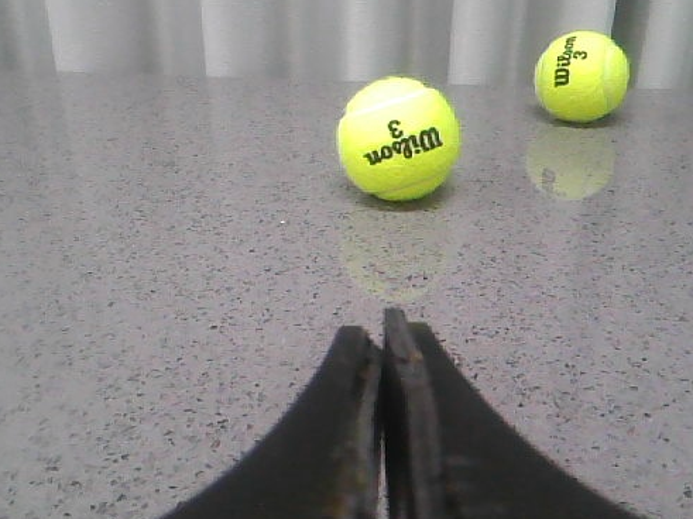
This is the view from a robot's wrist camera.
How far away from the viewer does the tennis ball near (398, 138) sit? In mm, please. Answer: 355 mm.
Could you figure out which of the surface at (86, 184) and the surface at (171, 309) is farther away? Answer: The surface at (86, 184).
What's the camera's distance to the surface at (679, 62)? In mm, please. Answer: 622 mm.
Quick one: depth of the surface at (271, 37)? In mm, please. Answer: 659 mm.
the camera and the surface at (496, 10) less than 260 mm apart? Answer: Nope.
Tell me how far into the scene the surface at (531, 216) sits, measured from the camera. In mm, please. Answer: 372 mm.
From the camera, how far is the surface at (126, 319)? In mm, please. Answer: 289 mm.
